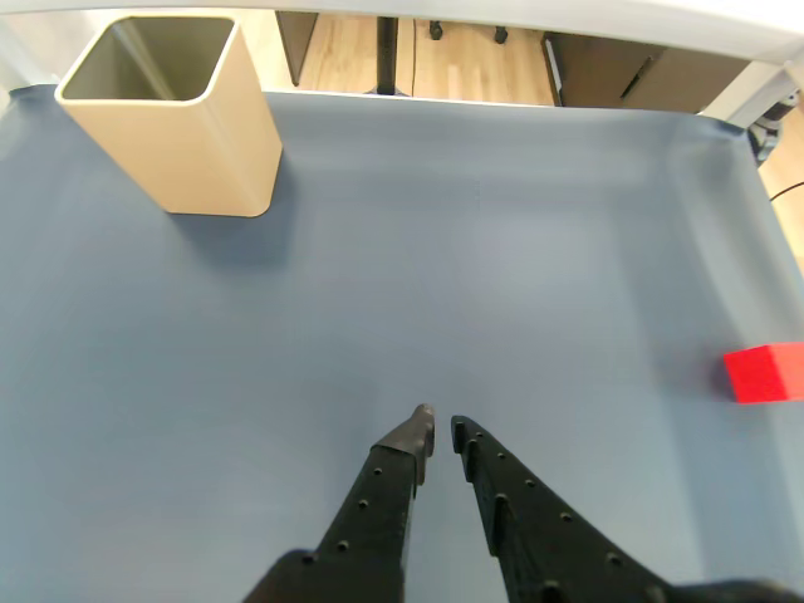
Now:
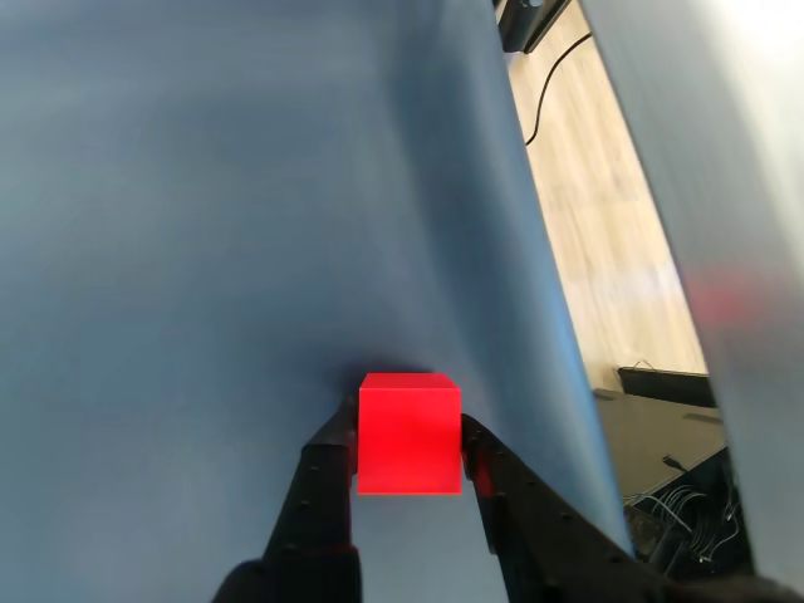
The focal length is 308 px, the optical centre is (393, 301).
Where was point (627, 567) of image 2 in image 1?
on the gripper
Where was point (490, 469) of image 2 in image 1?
on the gripper
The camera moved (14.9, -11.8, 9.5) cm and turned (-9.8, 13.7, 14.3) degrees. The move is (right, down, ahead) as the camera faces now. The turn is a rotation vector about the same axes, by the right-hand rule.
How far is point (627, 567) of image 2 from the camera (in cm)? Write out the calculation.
In image 1: it moves with the camera, so can't triangulate
Depth by eye ~ 6.0 cm
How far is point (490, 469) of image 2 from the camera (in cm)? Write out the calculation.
In image 1: it moves with the camera, so can't triangulate
Depth by eye ~ 9.2 cm
